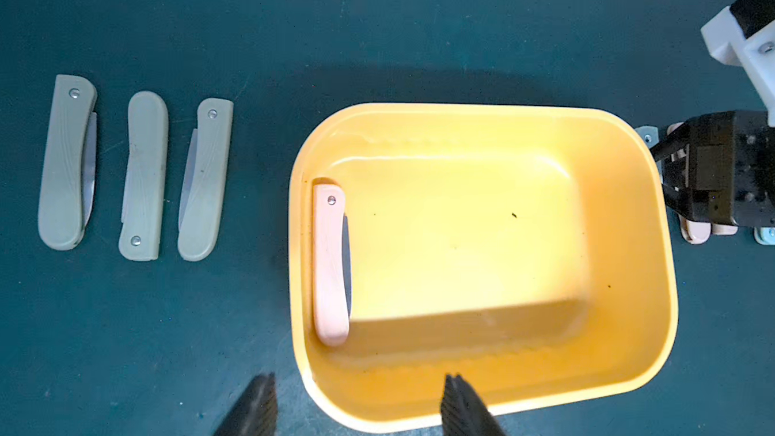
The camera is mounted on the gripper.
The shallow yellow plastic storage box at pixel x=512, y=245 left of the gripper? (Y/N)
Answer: N
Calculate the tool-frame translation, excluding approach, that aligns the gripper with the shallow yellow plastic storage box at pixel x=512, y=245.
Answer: right by 11.1 cm, down by 7.9 cm
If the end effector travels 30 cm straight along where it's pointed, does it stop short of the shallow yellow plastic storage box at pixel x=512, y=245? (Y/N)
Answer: N
